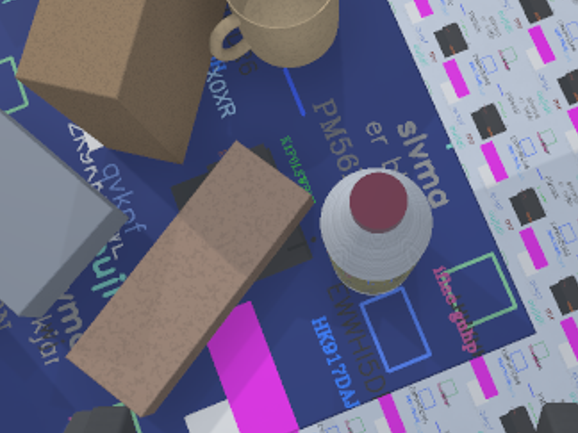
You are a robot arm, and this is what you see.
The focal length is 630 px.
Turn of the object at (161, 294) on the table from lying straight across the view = 52 degrees
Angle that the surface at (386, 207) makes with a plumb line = 90 degrees
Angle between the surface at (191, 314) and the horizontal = 0 degrees
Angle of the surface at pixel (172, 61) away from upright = 0 degrees
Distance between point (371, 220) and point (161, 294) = 23 centimetres
